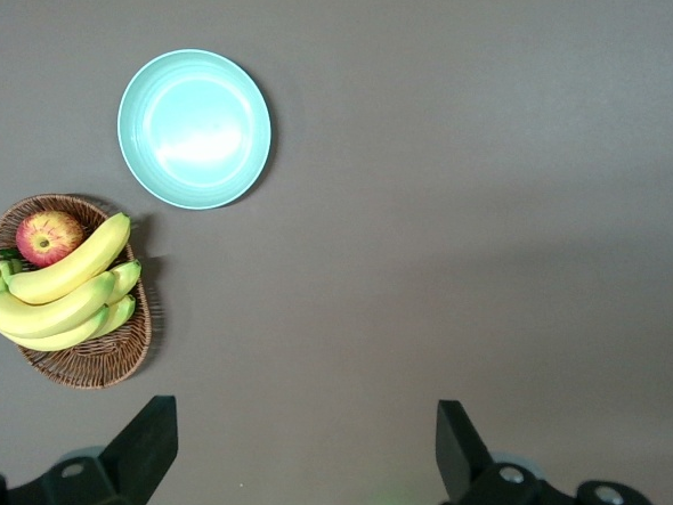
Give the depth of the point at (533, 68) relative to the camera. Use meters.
0.564
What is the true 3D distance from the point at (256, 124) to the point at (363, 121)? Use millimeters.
140
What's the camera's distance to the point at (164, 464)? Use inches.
5.5
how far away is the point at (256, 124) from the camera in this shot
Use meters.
0.574
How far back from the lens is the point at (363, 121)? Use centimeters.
58.0
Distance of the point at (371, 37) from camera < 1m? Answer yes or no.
Yes.
